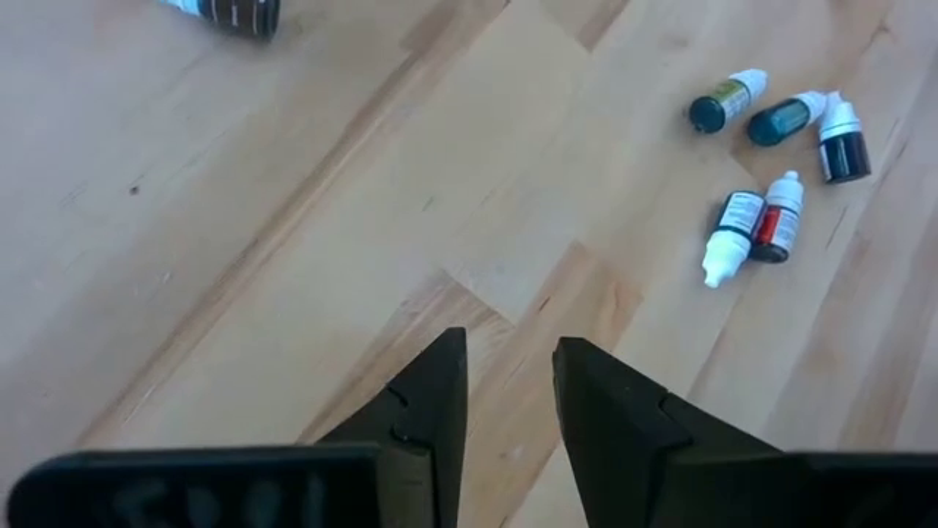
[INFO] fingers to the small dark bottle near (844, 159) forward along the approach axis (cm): 16
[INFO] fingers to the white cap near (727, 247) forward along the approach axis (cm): 11
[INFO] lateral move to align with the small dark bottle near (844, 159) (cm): right 19
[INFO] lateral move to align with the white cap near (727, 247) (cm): right 11
